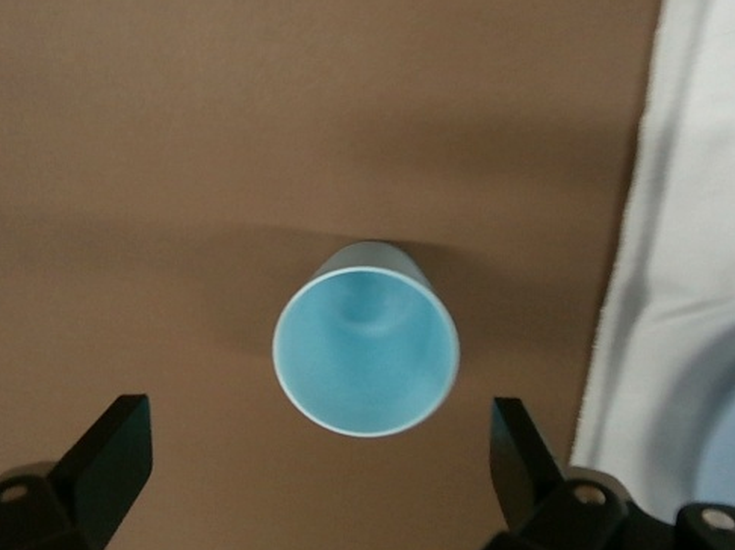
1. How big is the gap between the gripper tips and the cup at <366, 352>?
It's 15.3 centimetres.
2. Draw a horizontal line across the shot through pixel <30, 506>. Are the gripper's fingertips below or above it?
The gripper's fingertips appear above pixel <30, 506> in the shot.
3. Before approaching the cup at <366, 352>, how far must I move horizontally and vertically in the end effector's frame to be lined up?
It's 1.5 centimetres to the right and 2.8 centimetres down in the gripper's frame.
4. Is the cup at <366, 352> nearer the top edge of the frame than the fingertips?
Yes.
